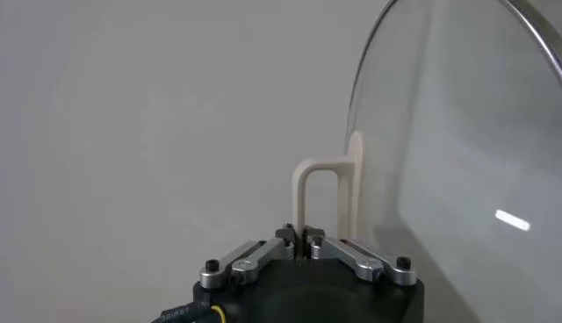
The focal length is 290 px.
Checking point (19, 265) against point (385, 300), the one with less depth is point (385, 300).
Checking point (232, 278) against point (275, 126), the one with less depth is point (232, 278).
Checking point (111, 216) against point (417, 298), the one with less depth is point (417, 298).
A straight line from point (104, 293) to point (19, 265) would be 7.3 inches long.
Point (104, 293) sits 25.8 inches from the camera.
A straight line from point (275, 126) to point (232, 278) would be 15.9 inches long.
